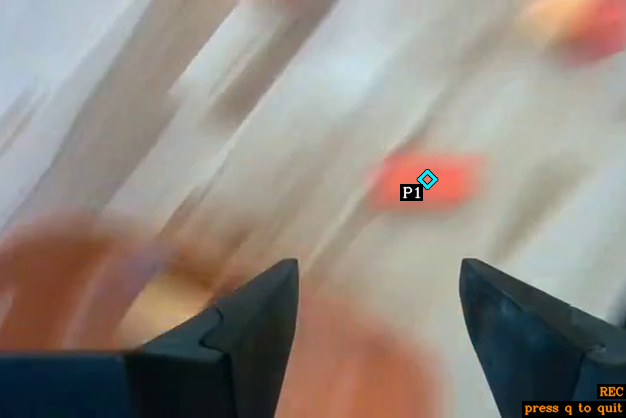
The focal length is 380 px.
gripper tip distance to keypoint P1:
15 cm
